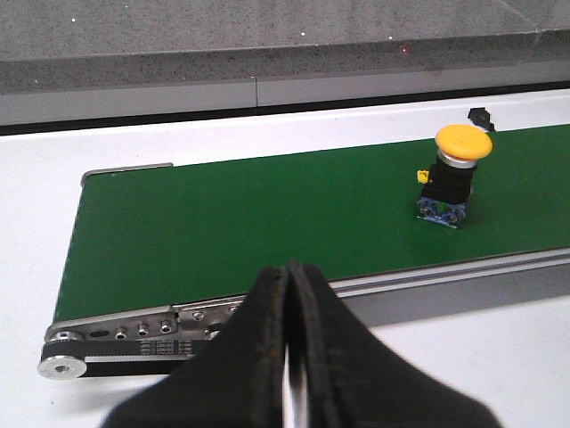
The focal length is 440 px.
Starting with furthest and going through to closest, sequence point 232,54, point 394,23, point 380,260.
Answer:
1. point 394,23
2. point 232,54
3. point 380,260

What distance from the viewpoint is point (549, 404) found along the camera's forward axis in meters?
0.313

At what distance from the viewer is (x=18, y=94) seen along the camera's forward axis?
521mm

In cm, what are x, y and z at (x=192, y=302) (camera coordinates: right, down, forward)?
(-6.3, 7.3, 29.5)

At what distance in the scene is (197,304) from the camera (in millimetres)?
295

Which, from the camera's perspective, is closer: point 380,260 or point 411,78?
point 380,260

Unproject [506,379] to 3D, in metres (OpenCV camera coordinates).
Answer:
(0.163, 0.137, 0.326)

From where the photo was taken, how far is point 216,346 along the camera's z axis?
0.252 ft

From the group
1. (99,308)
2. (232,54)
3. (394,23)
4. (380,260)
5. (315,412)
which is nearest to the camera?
(315,412)

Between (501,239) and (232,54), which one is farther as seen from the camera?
(232,54)

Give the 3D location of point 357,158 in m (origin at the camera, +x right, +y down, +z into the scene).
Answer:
(0.068, -0.034, 0.413)

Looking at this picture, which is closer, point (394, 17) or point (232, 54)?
point (232, 54)

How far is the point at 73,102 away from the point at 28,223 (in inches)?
6.97

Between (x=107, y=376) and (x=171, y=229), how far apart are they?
11.0cm

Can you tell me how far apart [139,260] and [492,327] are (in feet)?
0.932

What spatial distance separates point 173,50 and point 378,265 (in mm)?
355

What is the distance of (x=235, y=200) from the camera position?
1.212 ft

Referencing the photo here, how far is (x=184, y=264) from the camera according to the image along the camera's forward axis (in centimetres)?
31.8

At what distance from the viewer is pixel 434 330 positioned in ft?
1.166

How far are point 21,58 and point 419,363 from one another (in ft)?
1.676

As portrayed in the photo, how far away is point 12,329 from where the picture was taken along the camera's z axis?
0.352 meters

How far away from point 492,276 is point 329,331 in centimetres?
33.5

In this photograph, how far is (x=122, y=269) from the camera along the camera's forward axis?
1.030ft
